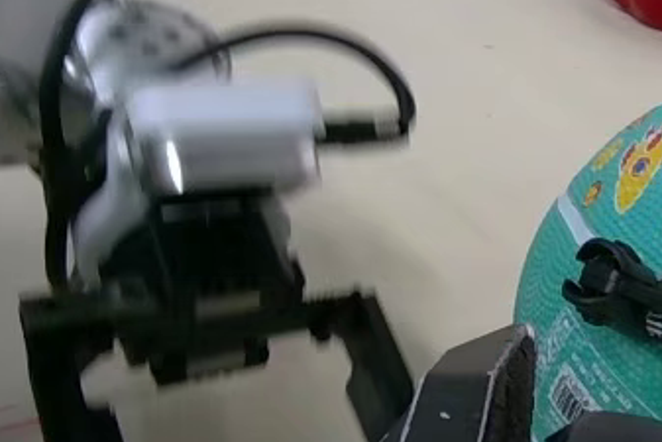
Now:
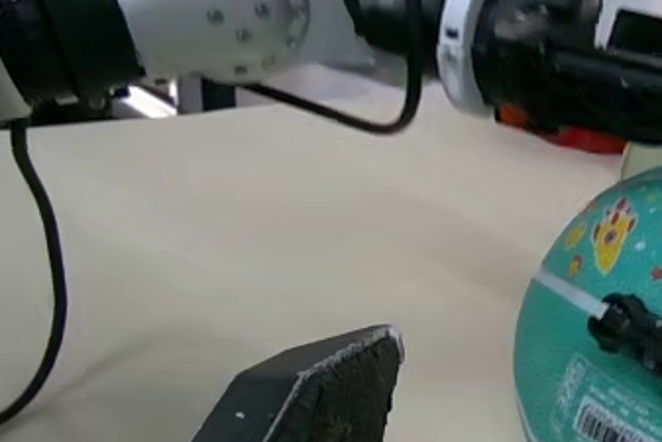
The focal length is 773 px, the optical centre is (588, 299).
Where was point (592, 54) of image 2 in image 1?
moved
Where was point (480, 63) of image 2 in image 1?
moved
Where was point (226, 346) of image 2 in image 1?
hidden
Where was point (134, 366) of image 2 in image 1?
hidden
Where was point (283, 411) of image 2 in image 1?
on the gripper
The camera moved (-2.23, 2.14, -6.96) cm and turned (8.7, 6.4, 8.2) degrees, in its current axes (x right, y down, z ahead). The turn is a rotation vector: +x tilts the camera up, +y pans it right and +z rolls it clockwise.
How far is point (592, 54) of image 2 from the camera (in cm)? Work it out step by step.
Same point in image 1: it moved, so can't triangulate
Estimated depth ≈ 26.0 cm
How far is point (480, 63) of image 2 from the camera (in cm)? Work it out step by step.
Same point in image 1: it moved, so can't triangulate
Estimated depth ≈ 28.6 cm
